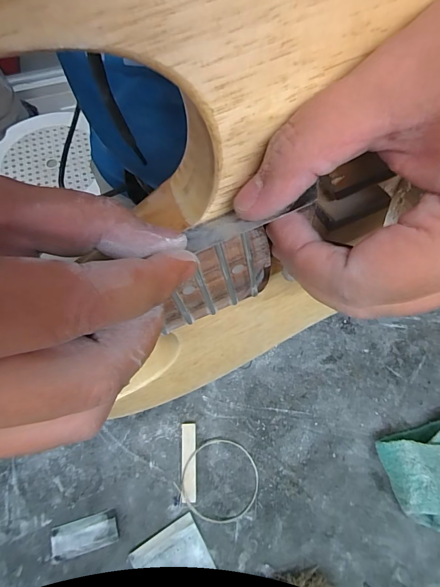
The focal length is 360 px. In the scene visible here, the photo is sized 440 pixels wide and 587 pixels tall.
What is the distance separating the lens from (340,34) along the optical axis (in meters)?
0.104

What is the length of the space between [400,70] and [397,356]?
247 mm

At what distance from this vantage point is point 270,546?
0.805ft

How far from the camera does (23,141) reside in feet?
2.579

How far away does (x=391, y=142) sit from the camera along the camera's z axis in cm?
10.5

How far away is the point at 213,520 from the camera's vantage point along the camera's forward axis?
0.252 metres

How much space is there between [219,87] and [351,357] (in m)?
0.247

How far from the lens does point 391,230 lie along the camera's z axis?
3.89 inches

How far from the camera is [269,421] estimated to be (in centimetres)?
27.7

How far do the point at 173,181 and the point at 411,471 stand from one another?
0.233 metres

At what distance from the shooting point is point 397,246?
9.6cm

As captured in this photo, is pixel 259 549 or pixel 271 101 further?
pixel 259 549

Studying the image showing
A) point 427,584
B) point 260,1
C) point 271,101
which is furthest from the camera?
point 427,584

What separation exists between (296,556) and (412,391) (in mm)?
148

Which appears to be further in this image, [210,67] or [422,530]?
[422,530]

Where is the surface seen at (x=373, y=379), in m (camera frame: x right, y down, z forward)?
(0.124, 0.069, 0.287)

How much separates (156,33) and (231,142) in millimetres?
40

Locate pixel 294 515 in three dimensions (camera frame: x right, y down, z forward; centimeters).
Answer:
(5.3, 15.8, 25.2)

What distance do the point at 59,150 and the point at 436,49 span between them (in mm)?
848

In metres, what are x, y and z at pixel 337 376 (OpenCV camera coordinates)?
(0.095, 0.067, 0.288)

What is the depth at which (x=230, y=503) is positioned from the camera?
0.256 m

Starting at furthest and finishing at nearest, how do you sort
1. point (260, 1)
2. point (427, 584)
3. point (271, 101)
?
point (427, 584) → point (271, 101) → point (260, 1)

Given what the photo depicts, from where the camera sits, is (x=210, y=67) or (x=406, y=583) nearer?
(x=210, y=67)
